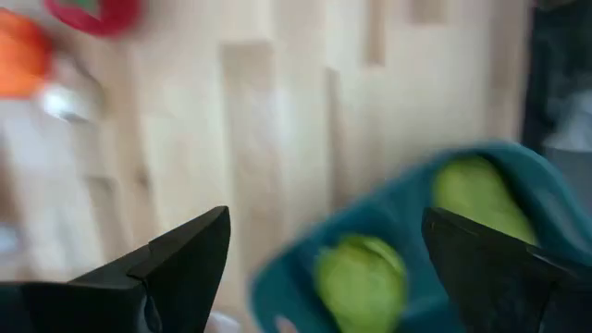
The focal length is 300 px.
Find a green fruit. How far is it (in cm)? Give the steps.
Location: (361, 267)
Opposite edges: (316, 283), (405, 283)
Apparent span = 405 - 316 = 89 px
True span ≈ 6.8 cm
Depth = focal length · true span / apparent span = 300 · 6.8 / 89 = 22.9 cm
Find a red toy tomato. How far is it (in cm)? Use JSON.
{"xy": [102, 18], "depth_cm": 21.3}
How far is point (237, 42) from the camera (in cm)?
24.9
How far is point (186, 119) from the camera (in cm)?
27.4
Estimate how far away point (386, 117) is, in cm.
23.9
